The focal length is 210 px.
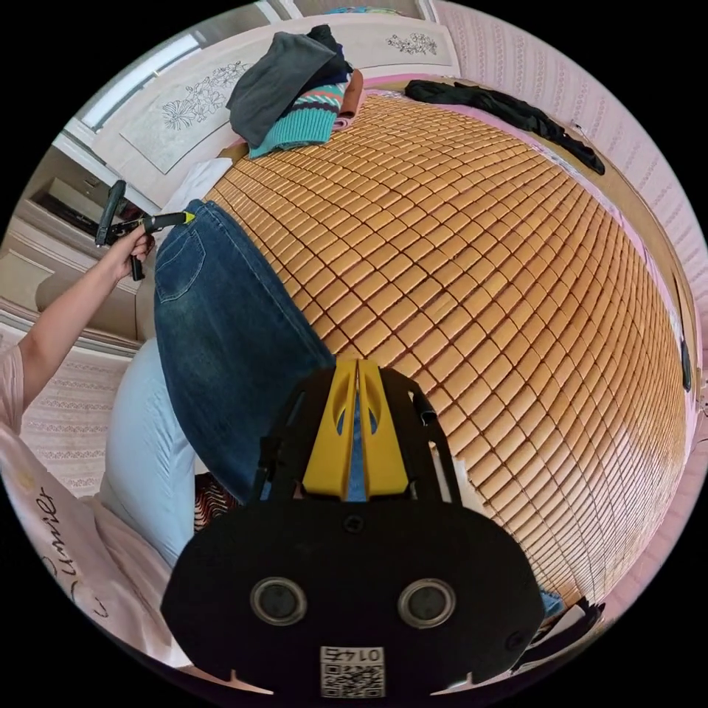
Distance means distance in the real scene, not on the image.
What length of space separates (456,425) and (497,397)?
0.06 meters

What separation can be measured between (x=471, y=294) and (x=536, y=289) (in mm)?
106

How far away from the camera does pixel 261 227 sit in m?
0.29

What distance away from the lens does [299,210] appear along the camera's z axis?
0.28m

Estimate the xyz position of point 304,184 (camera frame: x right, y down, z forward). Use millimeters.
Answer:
(-95, -329, 293)

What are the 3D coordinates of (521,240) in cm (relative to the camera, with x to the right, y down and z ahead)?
(24.2, -17.9, 21.3)

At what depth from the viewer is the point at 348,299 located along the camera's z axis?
0.24 m

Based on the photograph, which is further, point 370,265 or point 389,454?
point 370,265

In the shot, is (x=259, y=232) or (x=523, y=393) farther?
(x=259, y=232)

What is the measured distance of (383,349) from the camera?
0.734ft

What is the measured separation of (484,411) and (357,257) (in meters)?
0.24

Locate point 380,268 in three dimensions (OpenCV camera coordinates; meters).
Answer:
(0.030, -0.117, 0.240)

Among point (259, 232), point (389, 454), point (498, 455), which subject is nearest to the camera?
point (389, 454)

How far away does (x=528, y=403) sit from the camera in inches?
7.51

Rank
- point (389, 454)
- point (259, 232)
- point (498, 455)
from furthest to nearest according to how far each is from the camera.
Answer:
point (259, 232), point (498, 455), point (389, 454)

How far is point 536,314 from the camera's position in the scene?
0.660 feet

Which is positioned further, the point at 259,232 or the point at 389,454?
the point at 259,232

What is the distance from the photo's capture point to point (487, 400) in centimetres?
20.0

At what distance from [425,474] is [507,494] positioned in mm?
231

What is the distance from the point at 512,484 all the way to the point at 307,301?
1.112 ft

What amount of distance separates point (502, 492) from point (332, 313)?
0.30 m

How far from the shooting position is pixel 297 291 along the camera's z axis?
0.832ft

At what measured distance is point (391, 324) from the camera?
226 millimetres
